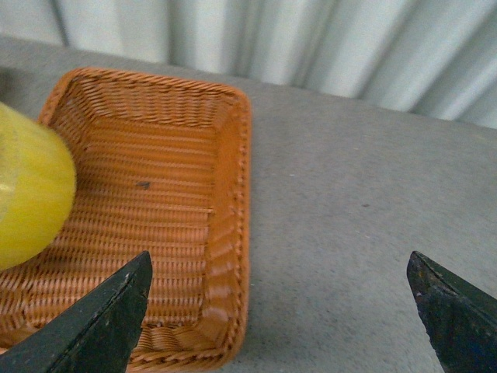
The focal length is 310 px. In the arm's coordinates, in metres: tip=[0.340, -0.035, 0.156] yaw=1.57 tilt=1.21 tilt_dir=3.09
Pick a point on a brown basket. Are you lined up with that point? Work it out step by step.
Brown basket: pixel (159, 144)
Spot straight below the gripper: (220, 364)
Error right in the image ≈ -0.098 m
Error up in the image ≈ 0.265 m
Image right, in the arm's axes = (cos(yaw), sin(yaw)) = (cos(1.57), sin(1.57)) = (0.001, 1.000)
Image up, in the arm's axes = (-sin(yaw), cos(yaw)) = (-1.000, 0.001)
Move = error right × image right + error up × image up = -0.098 × (0.001, 1.000) + 0.265 × (-1.000, 0.001) = (-0.265, -0.098) m
New position = tip + move = (0.340, -0.035) + (-0.265, -0.098) = (0.075, -0.133) m
Length of the move = √((-0.265)² + (-0.098)²) = 0.283 m
Lined up (within 0.02 m)? 0.283 ≥ 0.02, so no
